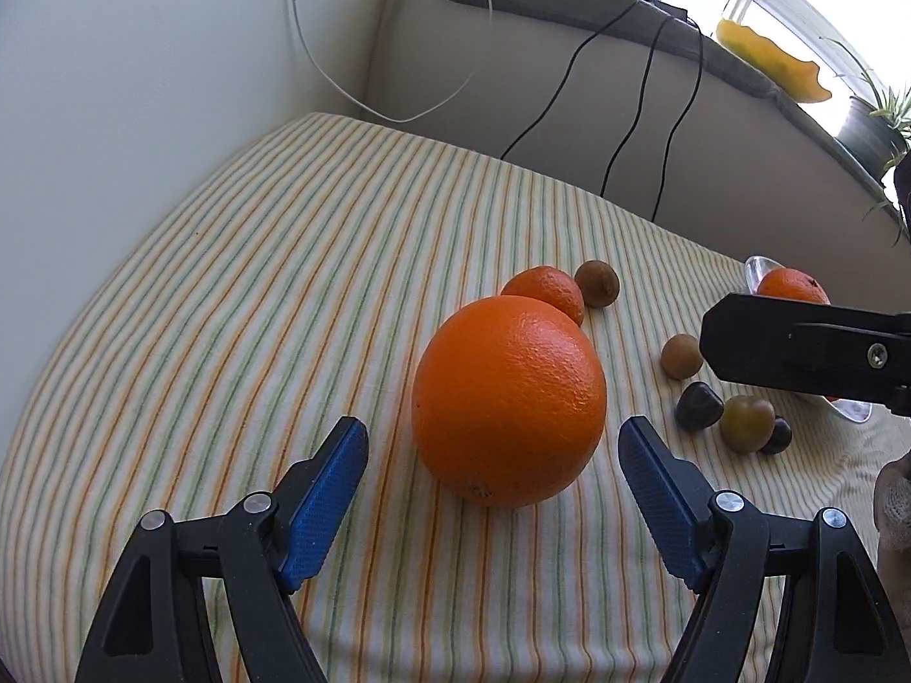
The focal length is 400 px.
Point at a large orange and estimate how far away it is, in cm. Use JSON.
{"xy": [509, 401], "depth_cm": 10.1}
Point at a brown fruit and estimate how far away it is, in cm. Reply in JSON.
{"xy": [597, 284], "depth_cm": 21.5}
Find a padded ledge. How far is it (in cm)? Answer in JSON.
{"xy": [566, 9], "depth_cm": 32.9}
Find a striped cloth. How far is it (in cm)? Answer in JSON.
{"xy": [294, 248], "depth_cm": 18.3}
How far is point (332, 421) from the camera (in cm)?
13.3
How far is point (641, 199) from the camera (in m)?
0.488
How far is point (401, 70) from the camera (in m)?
0.398
